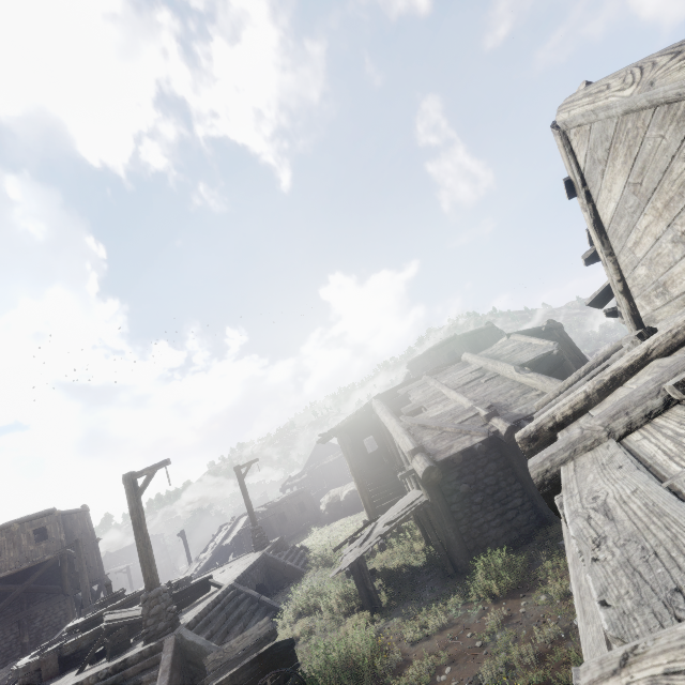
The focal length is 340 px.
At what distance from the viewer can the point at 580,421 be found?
12.3 ft

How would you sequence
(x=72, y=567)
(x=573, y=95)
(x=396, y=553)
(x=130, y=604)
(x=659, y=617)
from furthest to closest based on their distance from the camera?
(x=72, y=567) > (x=130, y=604) > (x=396, y=553) > (x=573, y=95) > (x=659, y=617)

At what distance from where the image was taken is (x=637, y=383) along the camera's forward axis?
317 centimetres

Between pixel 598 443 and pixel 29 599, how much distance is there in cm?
3543

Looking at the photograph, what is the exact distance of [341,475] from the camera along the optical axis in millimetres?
40750

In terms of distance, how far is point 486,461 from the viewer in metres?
9.93

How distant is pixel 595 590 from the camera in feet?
3.63

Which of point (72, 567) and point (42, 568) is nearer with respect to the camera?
point (42, 568)

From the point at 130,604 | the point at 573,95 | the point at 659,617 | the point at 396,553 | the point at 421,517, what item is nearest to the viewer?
the point at 659,617

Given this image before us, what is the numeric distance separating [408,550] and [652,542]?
1296cm

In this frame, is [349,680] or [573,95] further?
[349,680]

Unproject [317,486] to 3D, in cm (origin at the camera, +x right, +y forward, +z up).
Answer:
(-323, 4400, -1849)

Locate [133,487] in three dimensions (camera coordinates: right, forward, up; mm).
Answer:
(-6811, 11148, -4721)

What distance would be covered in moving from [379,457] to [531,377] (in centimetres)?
1232

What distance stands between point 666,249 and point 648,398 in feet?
10.3

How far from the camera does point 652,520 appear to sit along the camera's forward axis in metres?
1.22

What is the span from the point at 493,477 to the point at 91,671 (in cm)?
1270

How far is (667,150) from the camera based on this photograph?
314 centimetres

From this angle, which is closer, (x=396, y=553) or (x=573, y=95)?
(x=573, y=95)

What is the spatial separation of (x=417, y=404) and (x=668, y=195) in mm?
10726

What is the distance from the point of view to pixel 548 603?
20.0 feet

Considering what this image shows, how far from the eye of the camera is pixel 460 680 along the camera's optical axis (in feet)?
17.5

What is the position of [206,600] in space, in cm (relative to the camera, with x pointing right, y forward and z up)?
(-482, 1210, -913)
